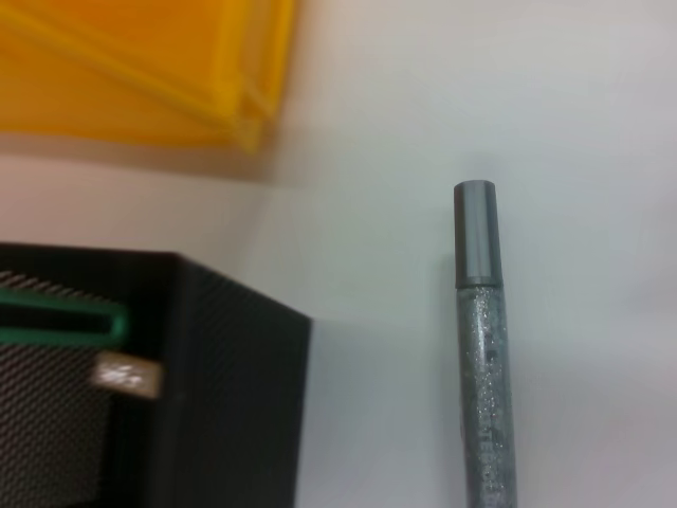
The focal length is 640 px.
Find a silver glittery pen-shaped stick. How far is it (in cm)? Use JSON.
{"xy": [480, 302], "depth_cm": 19.0}
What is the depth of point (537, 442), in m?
0.204
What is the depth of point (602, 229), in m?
0.213
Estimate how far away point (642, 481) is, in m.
0.195
